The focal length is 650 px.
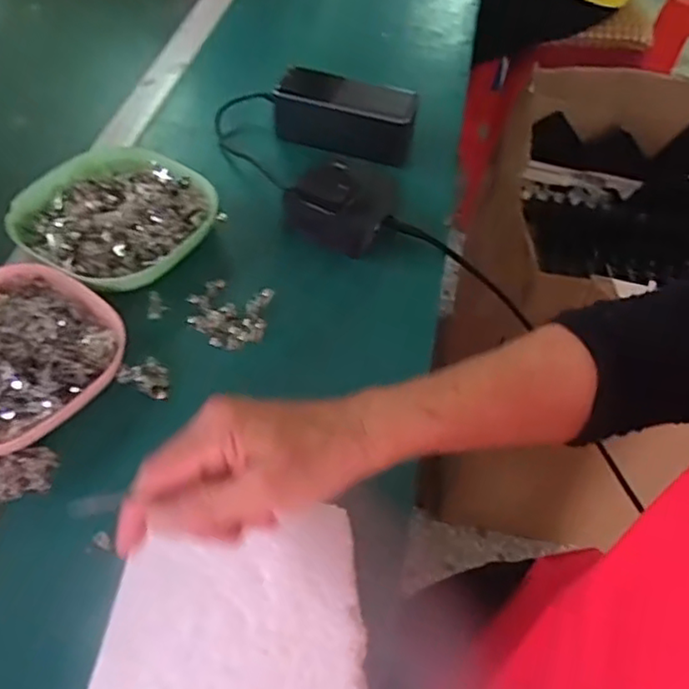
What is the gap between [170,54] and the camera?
704 millimetres

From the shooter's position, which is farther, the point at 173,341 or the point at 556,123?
the point at 556,123

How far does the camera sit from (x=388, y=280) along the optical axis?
1.733 ft

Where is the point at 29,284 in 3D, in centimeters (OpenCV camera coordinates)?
(-22.8, -4.3, 47.1)

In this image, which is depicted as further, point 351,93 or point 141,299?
point 351,93

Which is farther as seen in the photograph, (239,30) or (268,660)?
(239,30)

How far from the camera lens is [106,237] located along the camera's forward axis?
1.636 feet

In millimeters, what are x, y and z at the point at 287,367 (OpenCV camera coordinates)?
(-42, 17, 478)

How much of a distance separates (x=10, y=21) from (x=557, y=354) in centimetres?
80.8

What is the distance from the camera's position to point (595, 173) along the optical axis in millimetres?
1115

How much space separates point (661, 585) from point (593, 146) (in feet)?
3.202

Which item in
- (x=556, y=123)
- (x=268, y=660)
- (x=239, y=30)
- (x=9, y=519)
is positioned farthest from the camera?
(x=556, y=123)

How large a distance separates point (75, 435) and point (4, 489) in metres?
0.050

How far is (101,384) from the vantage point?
0.424 meters

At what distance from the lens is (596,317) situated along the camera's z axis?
0.351 m

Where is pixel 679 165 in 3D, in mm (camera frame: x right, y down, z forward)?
(563, -301, 1093)

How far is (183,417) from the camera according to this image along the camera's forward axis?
442mm

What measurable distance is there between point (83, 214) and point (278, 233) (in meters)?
0.152

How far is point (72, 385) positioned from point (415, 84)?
0.495 metres

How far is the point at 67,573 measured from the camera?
38.7cm

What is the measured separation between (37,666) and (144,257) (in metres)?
0.282

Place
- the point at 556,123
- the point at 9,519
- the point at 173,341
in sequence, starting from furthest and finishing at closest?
the point at 556,123 > the point at 173,341 > the point at 9,519

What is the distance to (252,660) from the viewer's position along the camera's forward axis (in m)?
0.330
